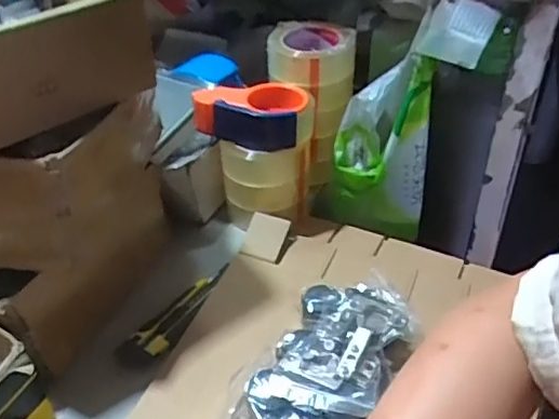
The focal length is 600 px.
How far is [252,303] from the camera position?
2.302ft

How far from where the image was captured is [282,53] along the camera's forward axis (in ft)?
2.68

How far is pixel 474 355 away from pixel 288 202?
0.46 metres

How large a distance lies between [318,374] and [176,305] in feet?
0.70

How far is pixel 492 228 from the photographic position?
0.93 m

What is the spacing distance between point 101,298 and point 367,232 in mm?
350

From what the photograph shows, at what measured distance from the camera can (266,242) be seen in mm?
781

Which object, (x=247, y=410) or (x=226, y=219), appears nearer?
(x=247, y=410)

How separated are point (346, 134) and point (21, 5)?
43.2cm

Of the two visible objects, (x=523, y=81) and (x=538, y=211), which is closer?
(x=523, y=81)

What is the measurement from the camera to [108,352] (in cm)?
66.0

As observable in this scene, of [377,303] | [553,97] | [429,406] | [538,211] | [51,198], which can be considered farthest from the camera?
[538,211]

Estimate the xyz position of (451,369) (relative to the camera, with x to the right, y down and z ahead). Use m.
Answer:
(0.100, 0.093, 0.358)

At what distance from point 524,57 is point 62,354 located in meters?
0.62

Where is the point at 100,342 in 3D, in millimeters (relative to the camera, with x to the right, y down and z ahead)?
(-197, 146, 653)

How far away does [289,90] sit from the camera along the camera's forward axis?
81.5cm

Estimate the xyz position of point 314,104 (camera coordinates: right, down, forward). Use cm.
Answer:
(4.6, -14.2, 81.7)

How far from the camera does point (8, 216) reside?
0.55 meters

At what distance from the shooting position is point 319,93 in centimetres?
83.3

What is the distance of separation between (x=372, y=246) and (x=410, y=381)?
0.43m

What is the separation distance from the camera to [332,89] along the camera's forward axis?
0.83 meters

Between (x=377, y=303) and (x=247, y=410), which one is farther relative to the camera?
(x=377, y=303)

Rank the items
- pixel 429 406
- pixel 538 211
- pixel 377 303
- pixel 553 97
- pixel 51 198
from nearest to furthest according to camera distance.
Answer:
pixel 429 406 < pixel 51 198 < pixel 377 303 < pixel 553 97 < pixel 538 211
